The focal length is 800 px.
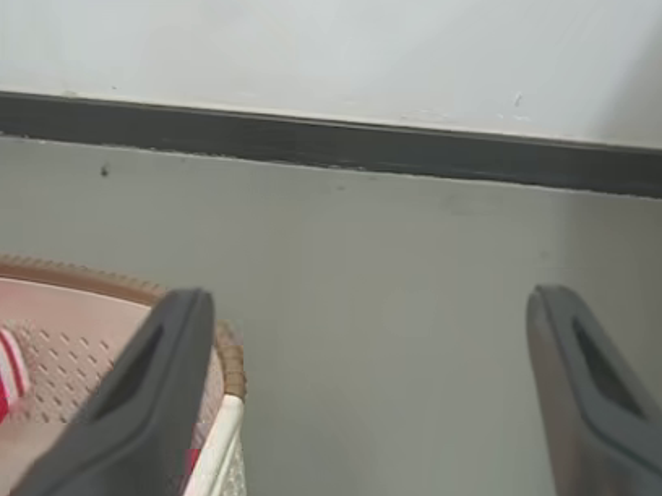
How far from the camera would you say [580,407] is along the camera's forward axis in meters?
0.085

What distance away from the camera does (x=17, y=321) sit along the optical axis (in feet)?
1.505

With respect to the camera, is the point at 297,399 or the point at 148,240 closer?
the point at 297,399

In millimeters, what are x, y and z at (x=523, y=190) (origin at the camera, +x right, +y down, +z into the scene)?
(155, -46, 634)

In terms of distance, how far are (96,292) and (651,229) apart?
404mm

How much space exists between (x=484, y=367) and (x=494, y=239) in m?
0.119

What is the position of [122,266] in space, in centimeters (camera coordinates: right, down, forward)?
(-16.1, 1.6, 62.9)

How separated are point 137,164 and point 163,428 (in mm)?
652

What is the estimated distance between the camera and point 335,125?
65.2 cm

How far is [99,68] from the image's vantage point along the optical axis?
26.92 inches

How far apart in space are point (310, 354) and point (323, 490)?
0.339 feet

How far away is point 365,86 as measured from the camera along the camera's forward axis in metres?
0.621

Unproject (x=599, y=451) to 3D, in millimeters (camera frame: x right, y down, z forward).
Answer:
(28, 21, 80)

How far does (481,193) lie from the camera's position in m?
0.638

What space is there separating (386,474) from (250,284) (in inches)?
7.50

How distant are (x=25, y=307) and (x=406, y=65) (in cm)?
31.9

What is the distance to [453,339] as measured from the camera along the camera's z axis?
1.784 feet

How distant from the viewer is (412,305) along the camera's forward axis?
57.0 cm

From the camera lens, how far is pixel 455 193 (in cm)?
64.2

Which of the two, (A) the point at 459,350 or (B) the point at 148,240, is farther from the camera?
(B) the point at 148,240
